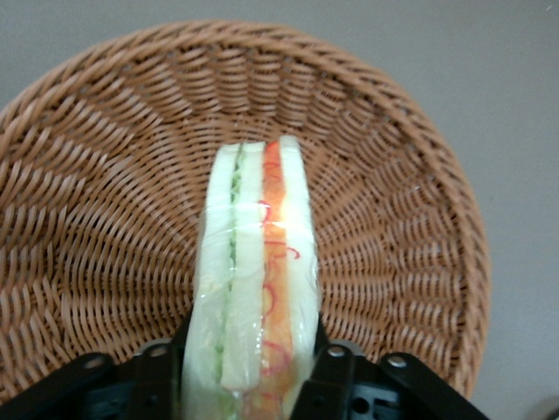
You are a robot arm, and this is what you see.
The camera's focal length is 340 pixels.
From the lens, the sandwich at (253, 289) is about 4.9 inches away.
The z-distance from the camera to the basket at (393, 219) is 8.9 inches.
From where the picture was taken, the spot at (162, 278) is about 8.4 inches away.
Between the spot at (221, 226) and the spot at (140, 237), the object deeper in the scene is the spot at (140, 237).
